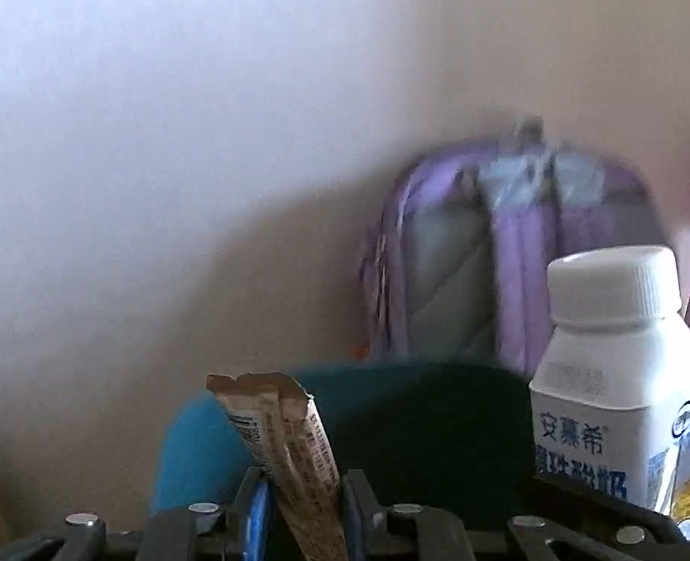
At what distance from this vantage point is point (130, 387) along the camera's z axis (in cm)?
55.9

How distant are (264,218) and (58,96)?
226mm

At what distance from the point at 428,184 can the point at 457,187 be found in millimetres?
25

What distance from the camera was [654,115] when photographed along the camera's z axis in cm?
54.7

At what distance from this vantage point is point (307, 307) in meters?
0.563

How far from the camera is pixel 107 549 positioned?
0.253ft

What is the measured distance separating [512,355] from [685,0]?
18.76 inches

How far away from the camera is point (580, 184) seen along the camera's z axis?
47.4cm

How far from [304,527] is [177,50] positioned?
43.5 cm

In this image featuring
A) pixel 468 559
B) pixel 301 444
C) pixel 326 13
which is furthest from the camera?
pixel 326 13

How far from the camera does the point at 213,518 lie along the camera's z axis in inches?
3.56

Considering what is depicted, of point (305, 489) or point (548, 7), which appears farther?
point (548, 7)

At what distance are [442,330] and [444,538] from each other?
0.381 m

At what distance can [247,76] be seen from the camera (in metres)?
0.466

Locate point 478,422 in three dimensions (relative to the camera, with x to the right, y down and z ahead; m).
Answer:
(0.084, 0.087, 0.334)

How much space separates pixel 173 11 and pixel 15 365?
396 millimetres

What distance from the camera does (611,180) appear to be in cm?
48.3

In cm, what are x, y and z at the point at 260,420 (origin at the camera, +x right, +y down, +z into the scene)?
(-1.8, 3.0, 11.8)

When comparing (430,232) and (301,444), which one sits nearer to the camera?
(301,444)

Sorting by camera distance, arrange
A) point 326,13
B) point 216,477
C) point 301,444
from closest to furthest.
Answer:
point 301,444 → point 216,477 → point 326,13

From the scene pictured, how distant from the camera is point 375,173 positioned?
52.3cm

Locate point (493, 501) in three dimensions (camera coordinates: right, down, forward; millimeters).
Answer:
(100, 143, 340)

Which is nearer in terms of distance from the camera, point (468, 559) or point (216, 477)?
point (468, 559)
